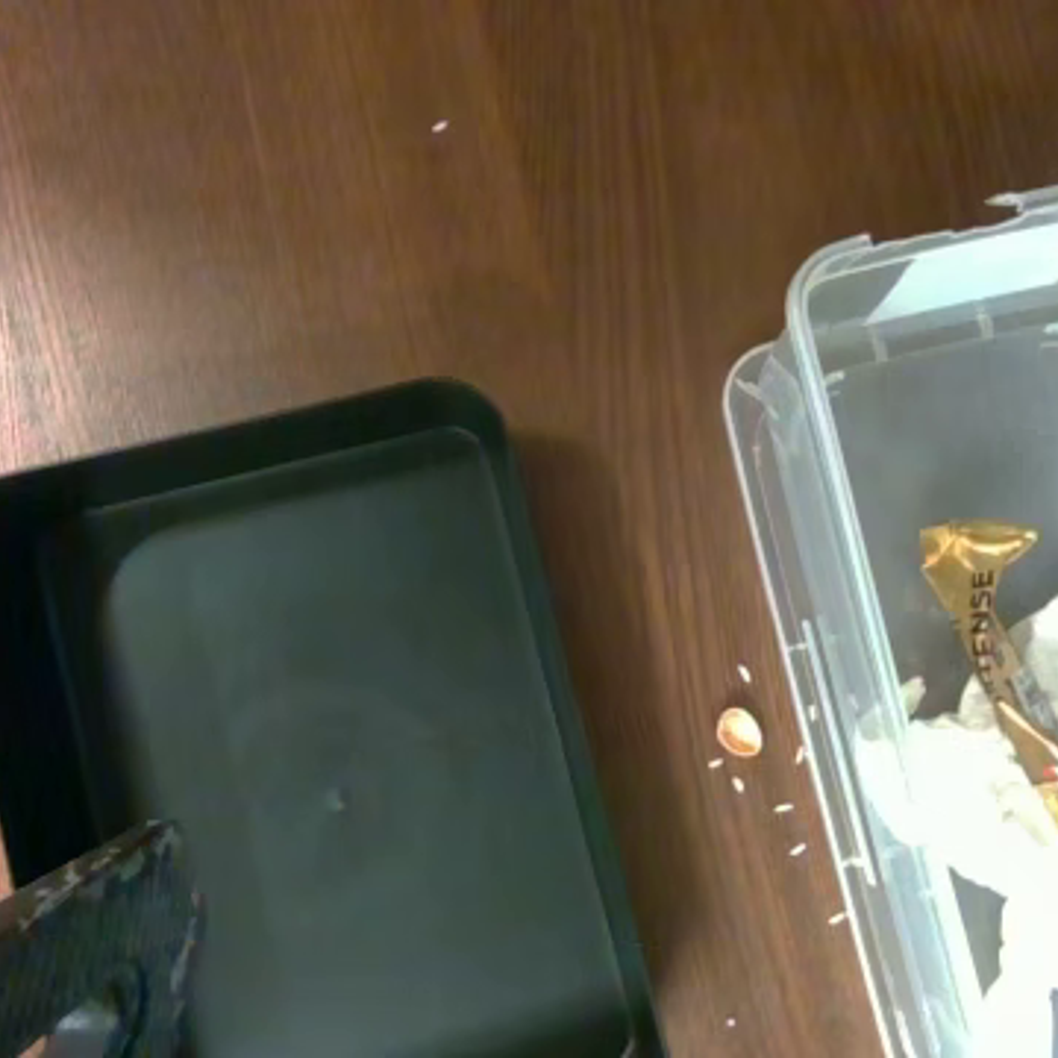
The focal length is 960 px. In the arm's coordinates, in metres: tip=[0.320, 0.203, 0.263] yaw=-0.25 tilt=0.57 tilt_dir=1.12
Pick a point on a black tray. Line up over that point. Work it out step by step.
Black tray: pixel (251, 601)
Where the gripper would land: (576, 695)
Offset right in the image ≈ -0.120 m
Offset up in the image ≈ 0.033 m
Image right, in the arm's axes = (cos(yaw), sin(yaw)) = (cos(-0.25), sin(-0.25)) = (0.969, -0.247)
Image up, in the arm's axes = (-sin(yaw), cos(yaw)) = (0.247, 0.969)
Move = offset right × image right + offset up × image up = -0.120 × (0.969, -0.247) + 0.033 × (0.247, 0.969) = (-0.108, 0.062) m
Goal = tip + move = (0.320, 0.203) + (-0.108, 0.062) = (0.212, 0.265) m
Distance to move = √((-0.108)² + 0.062²) = 0.125 m
Lined up already (within 0.02 m)? 0.125 ≥ 0.02, so no
